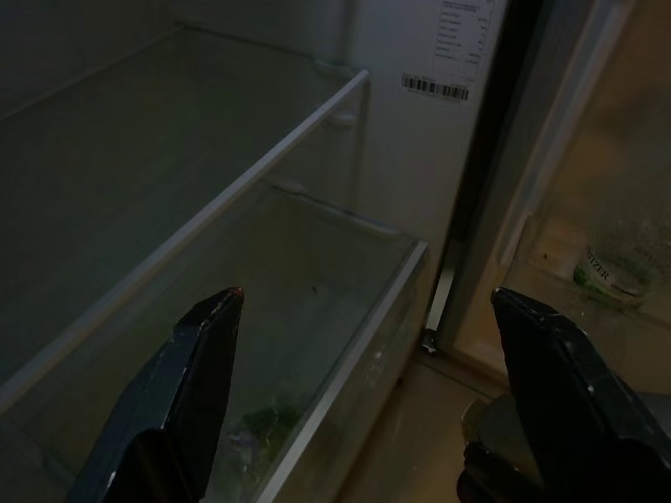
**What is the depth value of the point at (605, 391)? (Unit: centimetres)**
7.1 cm from the camera.

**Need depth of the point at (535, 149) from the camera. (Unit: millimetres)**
Close to 359 mm.

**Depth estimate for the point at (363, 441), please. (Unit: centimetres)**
Roughly 65.0 cm.

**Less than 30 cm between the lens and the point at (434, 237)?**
No

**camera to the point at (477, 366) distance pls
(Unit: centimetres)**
Maybe 70.8 cm.

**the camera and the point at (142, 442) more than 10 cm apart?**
No

